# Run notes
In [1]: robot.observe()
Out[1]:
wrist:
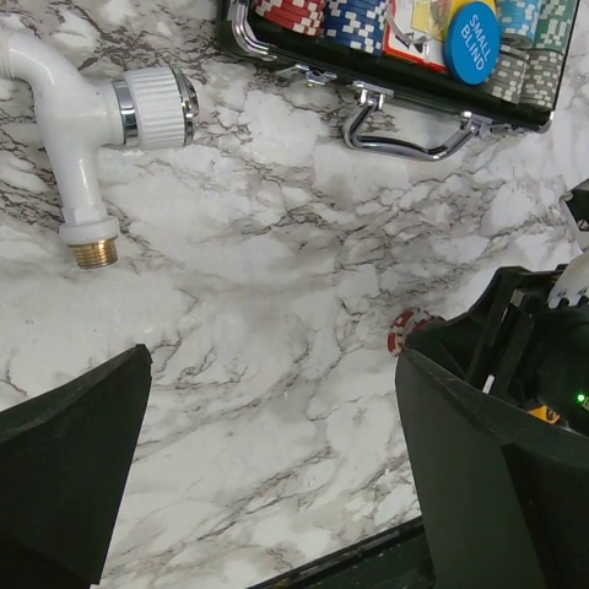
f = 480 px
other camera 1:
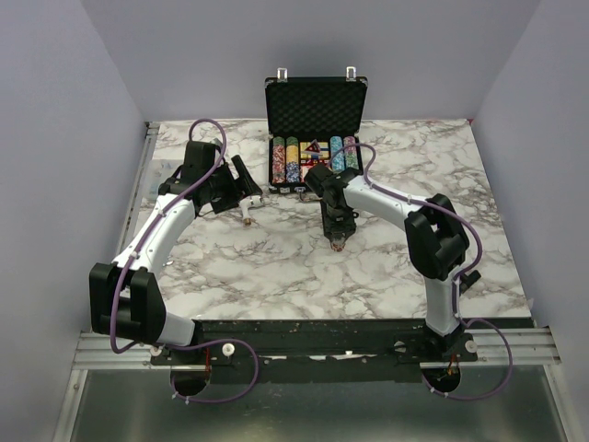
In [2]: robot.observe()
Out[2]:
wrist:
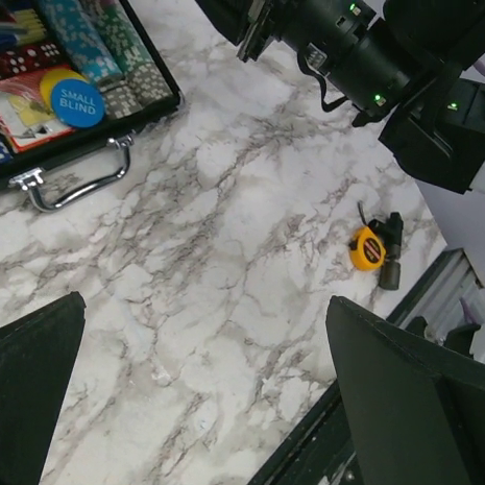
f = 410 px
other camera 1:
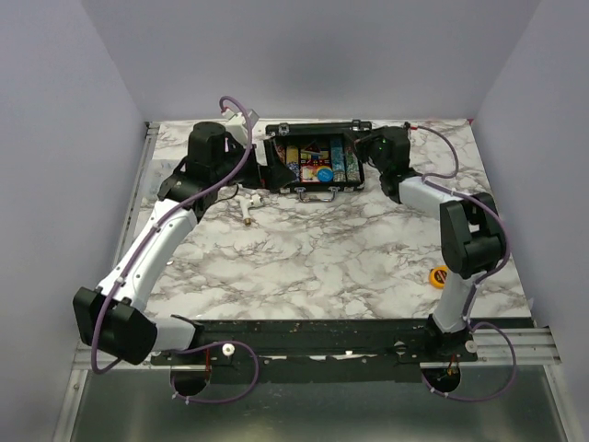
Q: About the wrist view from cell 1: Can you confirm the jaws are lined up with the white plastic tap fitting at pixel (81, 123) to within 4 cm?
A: no
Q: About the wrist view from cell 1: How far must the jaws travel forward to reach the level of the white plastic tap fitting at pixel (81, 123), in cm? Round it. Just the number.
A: 12
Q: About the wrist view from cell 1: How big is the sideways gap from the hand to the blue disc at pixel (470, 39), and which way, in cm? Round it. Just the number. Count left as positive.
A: -12
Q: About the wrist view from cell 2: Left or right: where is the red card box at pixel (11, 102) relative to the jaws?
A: left
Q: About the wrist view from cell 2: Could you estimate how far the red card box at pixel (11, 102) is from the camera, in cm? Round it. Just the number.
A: 37
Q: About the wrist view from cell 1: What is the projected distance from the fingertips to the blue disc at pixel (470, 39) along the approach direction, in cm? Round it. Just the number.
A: 25
